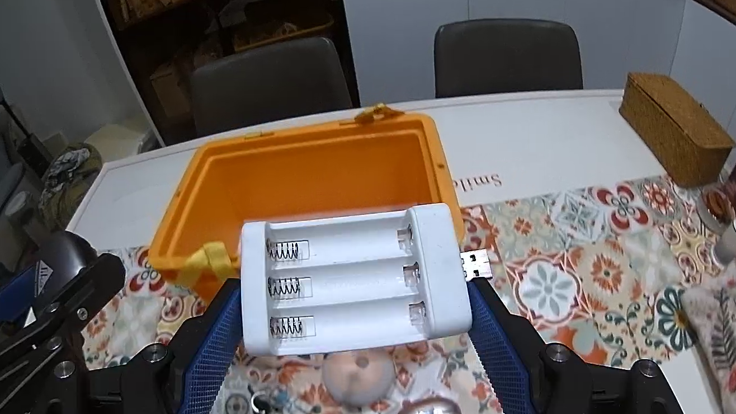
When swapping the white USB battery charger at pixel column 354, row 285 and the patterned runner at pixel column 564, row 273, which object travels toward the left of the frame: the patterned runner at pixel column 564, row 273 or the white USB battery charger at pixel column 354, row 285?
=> the patterned runner
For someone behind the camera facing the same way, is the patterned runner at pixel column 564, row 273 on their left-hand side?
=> no
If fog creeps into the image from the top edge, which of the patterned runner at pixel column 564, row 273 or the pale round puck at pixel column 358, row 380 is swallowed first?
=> the patterned runner
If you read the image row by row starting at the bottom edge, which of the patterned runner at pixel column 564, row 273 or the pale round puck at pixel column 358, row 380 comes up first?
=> the pale round puck
